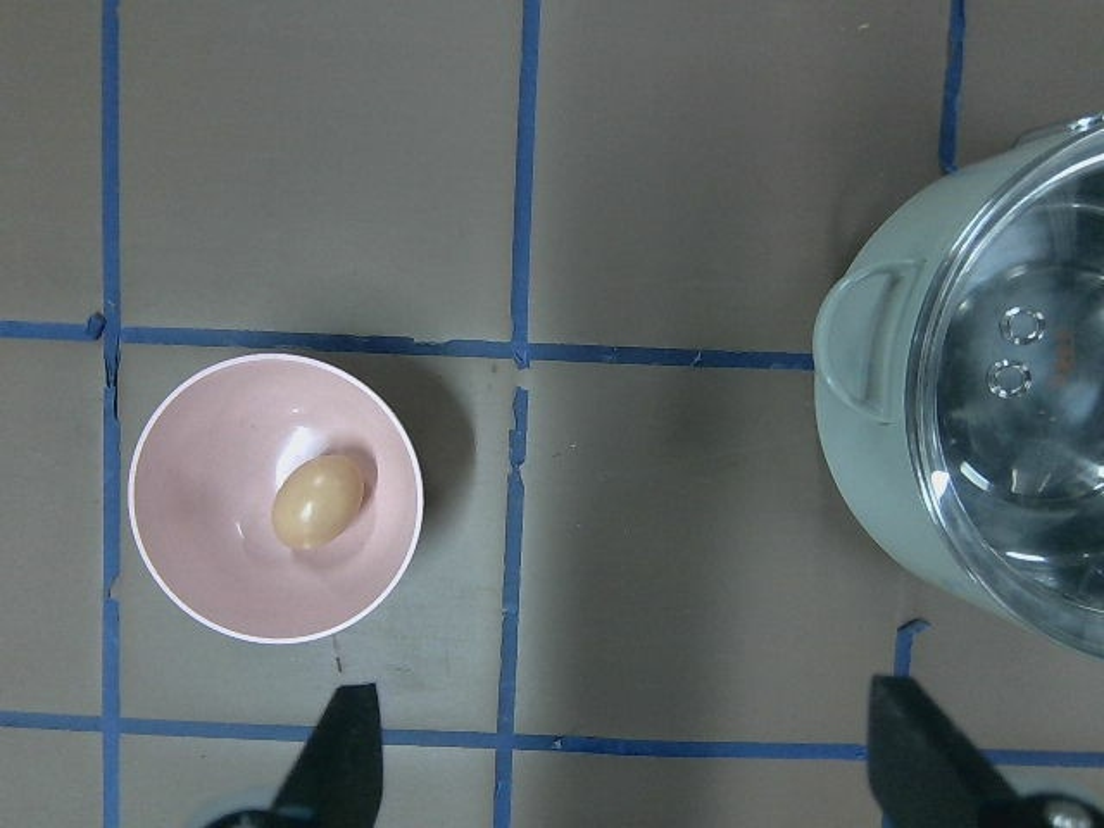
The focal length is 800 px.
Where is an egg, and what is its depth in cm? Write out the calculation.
Position in the image: (316, 504)
Edge pixels: (281, 539), (355, 464)
Apparent size = √((355 − 281)² + (539 − 464)²) = 105 px
True size ≈ 5.7 cm
Distance = focal length × true size / apparent size = 800 × 5.7 / 105 = 43.4 cm
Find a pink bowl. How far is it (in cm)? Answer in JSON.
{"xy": [219, 447], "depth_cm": 45.3}
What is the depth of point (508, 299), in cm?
46.6
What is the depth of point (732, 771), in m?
0.49
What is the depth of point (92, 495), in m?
0.47
